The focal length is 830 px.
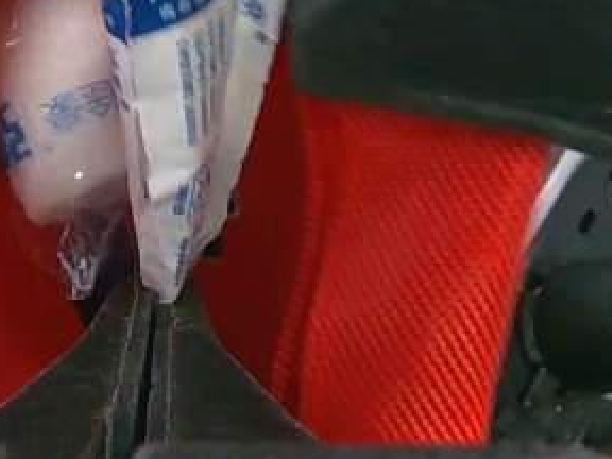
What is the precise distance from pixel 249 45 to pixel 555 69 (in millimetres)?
35

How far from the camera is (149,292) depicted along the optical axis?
0.421 ft

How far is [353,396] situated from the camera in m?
0.116

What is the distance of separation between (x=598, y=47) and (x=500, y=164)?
0.019 metres

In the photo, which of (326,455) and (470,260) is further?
(470,260)

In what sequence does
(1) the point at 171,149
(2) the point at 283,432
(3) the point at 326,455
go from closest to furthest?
(3) the point at 326,455
(2) the point at 283,432
(1) the point at 171,149

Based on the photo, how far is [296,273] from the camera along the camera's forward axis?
0.397 ft

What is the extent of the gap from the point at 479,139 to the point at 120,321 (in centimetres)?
5.4

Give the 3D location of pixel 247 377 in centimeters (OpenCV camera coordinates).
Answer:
(-0.7, 1.7, 9.7)

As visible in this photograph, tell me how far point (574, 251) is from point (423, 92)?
1.216 ft

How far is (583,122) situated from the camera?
0.095 meters

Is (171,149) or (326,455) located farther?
(171,149)

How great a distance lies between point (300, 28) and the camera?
0.099 meters

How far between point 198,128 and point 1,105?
3.2 cm

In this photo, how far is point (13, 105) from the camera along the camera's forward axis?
0.112 meters

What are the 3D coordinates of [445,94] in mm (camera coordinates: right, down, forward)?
(16, -16, 98)

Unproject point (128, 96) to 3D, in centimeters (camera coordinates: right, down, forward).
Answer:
(-2.1, -1.6, 9.7)

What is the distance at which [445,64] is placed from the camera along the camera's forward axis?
96mm

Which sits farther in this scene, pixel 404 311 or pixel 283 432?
pixel 404 311

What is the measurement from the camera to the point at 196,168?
106 mm

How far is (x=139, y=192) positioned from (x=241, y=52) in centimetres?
2.3

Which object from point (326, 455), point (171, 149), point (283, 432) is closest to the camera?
point (326, 455)

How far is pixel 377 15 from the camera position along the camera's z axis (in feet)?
0.309
